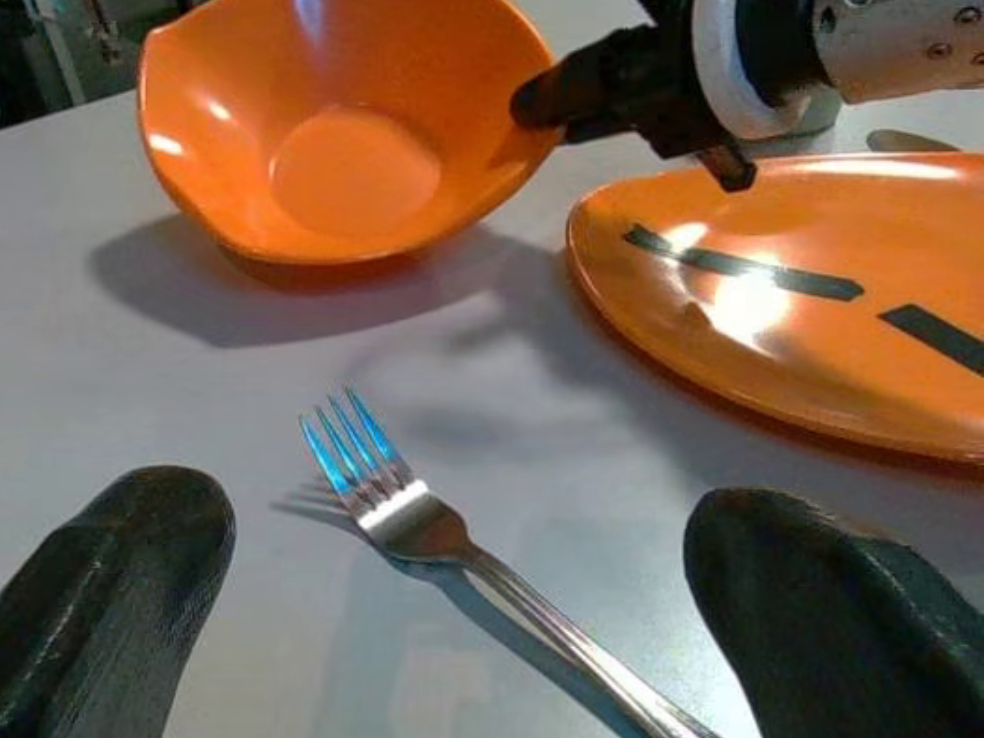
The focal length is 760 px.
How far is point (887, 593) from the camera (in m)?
0.07
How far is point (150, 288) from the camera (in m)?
0.36
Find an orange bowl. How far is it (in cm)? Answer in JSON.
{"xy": [325, 126], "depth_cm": 40.3}
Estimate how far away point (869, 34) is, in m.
0.22
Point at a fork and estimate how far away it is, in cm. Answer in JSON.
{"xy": [406, 522], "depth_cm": 23.1}
